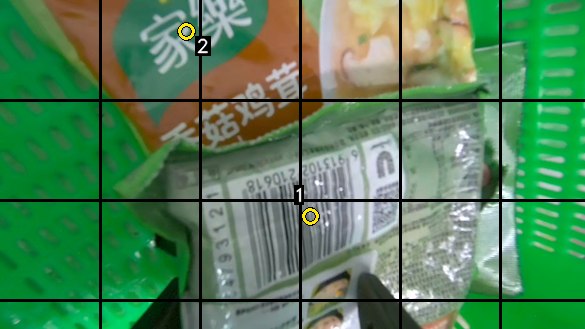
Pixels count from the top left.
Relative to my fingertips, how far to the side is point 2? From here, 0.9 in to the left.
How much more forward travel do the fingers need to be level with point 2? Point 2 is 0.5 in ahead.
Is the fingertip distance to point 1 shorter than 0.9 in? No
